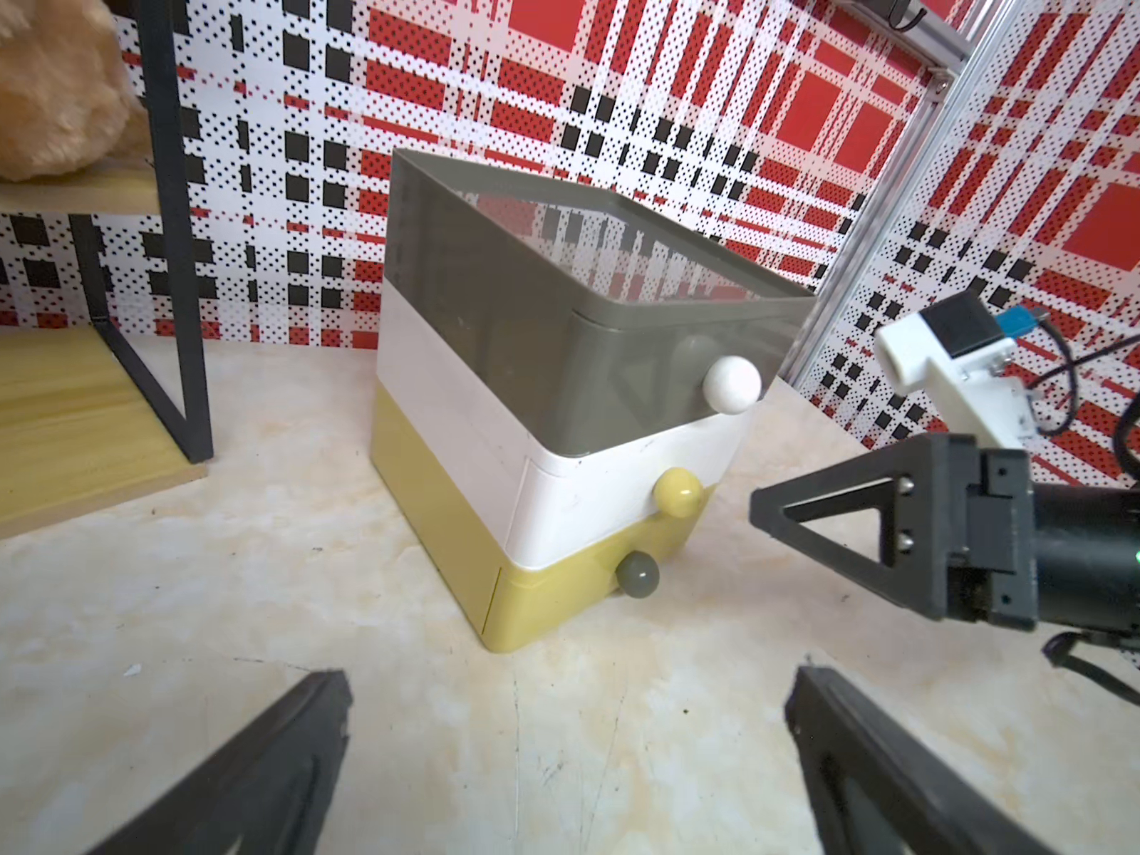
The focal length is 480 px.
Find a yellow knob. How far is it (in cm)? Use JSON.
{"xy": [677, 491], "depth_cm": 28.1}
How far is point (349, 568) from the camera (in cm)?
30.8
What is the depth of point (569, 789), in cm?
24.6
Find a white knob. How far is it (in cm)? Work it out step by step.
Location: (734, 378)
Edges: (710, 404), (753, 365)
Size in the image = sqrt((753 - 710)^2 + (404 - 365)^2) = 58 px
Real size: about 2.8 cm
Depth = focal length * real size / size in the image = 480 * 2.8 / 58 = 23.2 cm
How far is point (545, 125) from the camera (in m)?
0.499
